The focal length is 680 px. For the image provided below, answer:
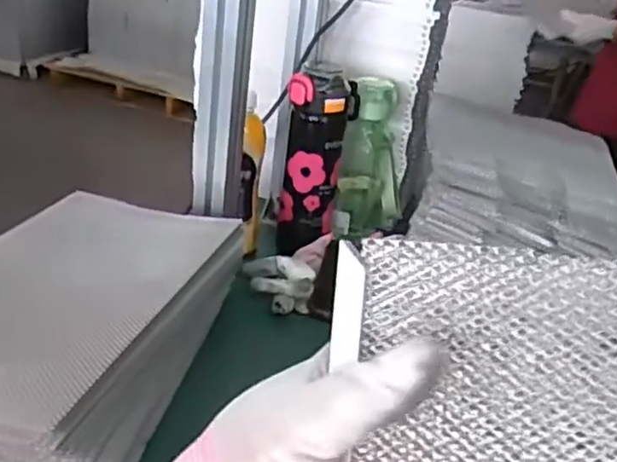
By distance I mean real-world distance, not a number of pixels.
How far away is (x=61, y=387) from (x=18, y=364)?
44 millimetres

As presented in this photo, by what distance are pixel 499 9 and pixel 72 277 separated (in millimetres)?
2346

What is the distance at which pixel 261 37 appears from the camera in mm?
942

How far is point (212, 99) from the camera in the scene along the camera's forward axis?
0.736 meters

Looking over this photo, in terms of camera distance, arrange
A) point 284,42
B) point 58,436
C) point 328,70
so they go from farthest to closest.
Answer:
point 284,42, point 328,70, point 58,436

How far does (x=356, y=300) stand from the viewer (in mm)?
258

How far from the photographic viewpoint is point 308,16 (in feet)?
3.001

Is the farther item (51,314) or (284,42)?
(284,42)

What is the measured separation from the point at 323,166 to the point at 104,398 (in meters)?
0.456

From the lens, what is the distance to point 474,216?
0.703m

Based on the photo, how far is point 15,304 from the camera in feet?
2.053

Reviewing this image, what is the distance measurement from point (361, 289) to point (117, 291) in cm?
46.5

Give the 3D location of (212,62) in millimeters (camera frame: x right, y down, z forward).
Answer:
(-102, -178, 723)

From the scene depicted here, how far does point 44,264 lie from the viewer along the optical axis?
65.3 cm

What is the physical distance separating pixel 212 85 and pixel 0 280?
0.947 ft

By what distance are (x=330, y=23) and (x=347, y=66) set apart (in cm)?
6.6

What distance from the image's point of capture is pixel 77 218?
0.680 m

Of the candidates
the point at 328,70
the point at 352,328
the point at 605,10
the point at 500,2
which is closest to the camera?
the point at 352,328

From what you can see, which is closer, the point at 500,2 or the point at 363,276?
the point at 363,276

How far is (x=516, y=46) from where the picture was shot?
2613 millimetres

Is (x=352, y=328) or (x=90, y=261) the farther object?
(x=90, y=261)

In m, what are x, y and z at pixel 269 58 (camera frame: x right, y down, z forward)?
(-0.055, -0.241, 0.951)

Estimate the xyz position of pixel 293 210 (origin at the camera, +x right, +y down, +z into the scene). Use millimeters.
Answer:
(-19, -27, 908)
